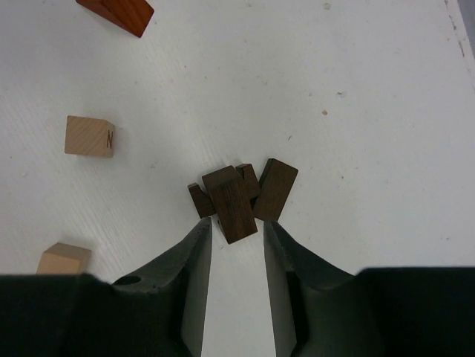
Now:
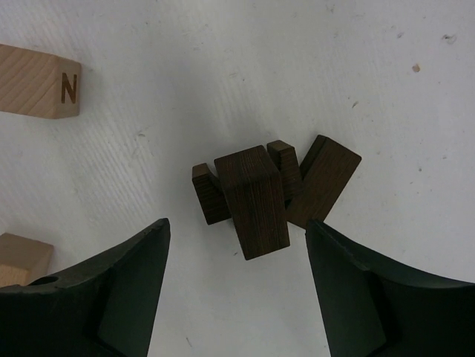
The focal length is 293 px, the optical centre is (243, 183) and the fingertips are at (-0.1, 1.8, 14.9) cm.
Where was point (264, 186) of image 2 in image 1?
[234, 186]
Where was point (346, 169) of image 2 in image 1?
[289, 178]
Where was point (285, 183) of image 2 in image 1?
[248, 187]
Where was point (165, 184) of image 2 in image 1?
[169, 198]
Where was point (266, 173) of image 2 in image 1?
[234, 178]
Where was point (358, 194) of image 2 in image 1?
[302, 197]
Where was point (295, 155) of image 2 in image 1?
[252, 169]
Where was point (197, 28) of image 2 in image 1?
[185, 100]
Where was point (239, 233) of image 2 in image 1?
[222, 222]
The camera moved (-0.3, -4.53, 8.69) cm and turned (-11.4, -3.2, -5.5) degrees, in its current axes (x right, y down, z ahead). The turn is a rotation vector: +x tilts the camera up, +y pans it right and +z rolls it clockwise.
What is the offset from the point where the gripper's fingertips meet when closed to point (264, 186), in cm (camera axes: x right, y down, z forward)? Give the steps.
In image 1: (234, 186)
Lens distortion: small
With the camera's turn undone = (234, 186) rotated by (11.4, 3.2, 5.5) degrees = (253, 127)
Disparity in y = 127 - 186 = -59 px
Pixels from centre = 127 - 183 = -56 px
Depth = (focal length * move down - pixels from centre * move ahead) / disparity = (293 * (-4.53) - (-56) * 8.69) / (-59) = (-1327.29 - (-486.64)) / (-59) = -840.65 / (-59) = 14.2 cm
Right of the camera = (x - centre x) * depth / focal length = (264 - 243) * 14.2 / 293 = 1.0 cm
Down from the camera = (y - centre y) * depth / focal length = (186 - 183) * 14.2 / 293 = 0.1 cm
From the fingertips = (right, down, depth) - fingertips = (1.0, 0.1, 14.2) - (-0.1, 1.8, 14.9) = (1.1, -1.7, -0.7) cm
Would the fingertips close on that exact spot? maybe
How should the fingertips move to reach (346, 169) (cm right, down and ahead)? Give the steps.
In image 1: (289, 178)
Lens distortion: small
With the camera's turn undone = (289, 178) rotated by (11.4, 3.2, 5.5) degrees = (310, 124)
Disparity in y = 124 - 169 = -45 px
Pixels from centre = 124 - 183 = -59 px
Depth = (focal length * move down - pixels from centre * move ahead) / disparity = (293 * (-4.53) - (-59) * 8.69) / (-45) = (-1327.29 - (-512.71)) / (-45) = -814.58 / (-45) = 18.1 cm
Right of the camera = (x - centre x) * depth / focal length = (346 - 243) * 18.1 / 293 = 6.4 cm
Down from the camera = (y - centre y) * depth / focal length = (169 - 183) * 18.1 / 293 = -0.9 cm
From the fingertips = (right, down, depth) - fingertips = (6.4, -0.9, 18.1) - (-0.1, 1.8, 14.9) = (6.5, -2.7, 3.2) cm
Would the fingertips close on that exact spot? no
